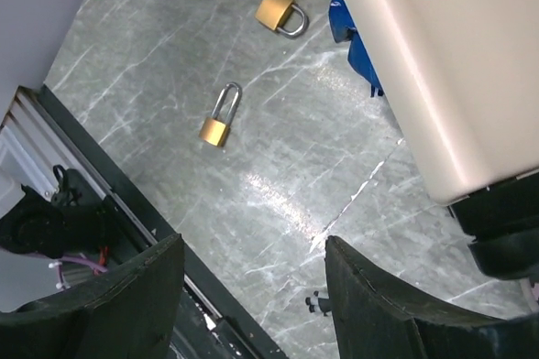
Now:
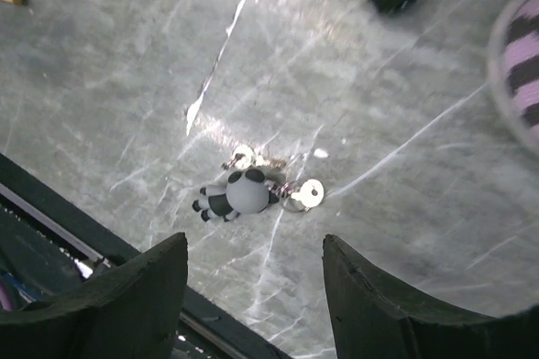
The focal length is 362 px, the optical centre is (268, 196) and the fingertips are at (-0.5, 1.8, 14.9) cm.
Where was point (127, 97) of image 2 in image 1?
[274, 218]
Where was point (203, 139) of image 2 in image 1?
[320, 258]
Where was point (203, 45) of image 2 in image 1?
[334, 201]
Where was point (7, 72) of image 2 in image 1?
[196, 181]
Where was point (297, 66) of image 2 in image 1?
[393, 229]
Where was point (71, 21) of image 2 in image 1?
[249, 163]
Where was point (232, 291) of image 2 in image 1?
out of view
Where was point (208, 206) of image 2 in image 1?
[317, 303]
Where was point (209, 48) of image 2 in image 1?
[337, 204]
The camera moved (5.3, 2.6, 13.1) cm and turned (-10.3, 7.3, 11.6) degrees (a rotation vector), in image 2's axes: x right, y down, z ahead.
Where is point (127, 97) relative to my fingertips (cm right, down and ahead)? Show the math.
Same point in image 1: (274, 218)
Lens distortion: small
Corrected for the turn = (274, 218) rotated by (10.3, -7.3, -11.6) degrees = (226, 156)
Shift in x = 226 - 127 = 99 px
Pixels from centre = 226 - 268 = -42 px
Depth = (focal length · move right - pixels from centre · move ahead) / shift = (362 · 5.3 - (-42) · 13.1) / 99 = (1918.6 - (-550.2)) / 99 = 2468.8 / 99 = 24.9 cm
Right of the camera = (x - centre x) · depth / focal length = (127 - 268) · 24.9 / 362 = -9.7 cm
Down from the camera = (y - centre y) · depth / focal length = (97 - 196) · 24.9 / 362 = -6.8 cm
From the fingertips = (right, down, depth) - fingertips = (-9.7, -6.8, 24.9) - (-0.5, 1.8, 14.9) = (-9.2, -8.6, 10.0) cm
If I closed now, would that point be between the fingertips? no
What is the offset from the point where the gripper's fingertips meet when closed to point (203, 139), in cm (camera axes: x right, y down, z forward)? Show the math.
Same point in image 1: (320, 258)
Lens distortion: small
Corrected for the turn = (320, 258) rotated by (10.3, -7.3, -11.6) degrees = (278, 186)
Shift in x = 278 - 203 = 75 px
Pixels from centre = 278 - 268 = 10 px
Depth = (focal length · move right - pixels from centre · move ahead) / shift = (362 · 5.3 - 10 · 13.1) / 75 = (1918.6 - 131) / 75 = 1787.6 / 75 = 23.8 cm
Right of the camera = (x - centre x) · depth / focal length = (203 - 268) · 23.8 / 362 = -4.3 cm
Down from the camera = (y - centre y) · depth / focal length = (139 - 196) · 23.8 / 362 = -3.7 cm
From the fingertips = (right, down, depth) - fingertips = (-4.3, -3.7, 23.8) - (-0.5, 1.8, 14.9) = (-3.8, -5.5, 8.9) cm
If I closed now, would that point be between the fingertips? no
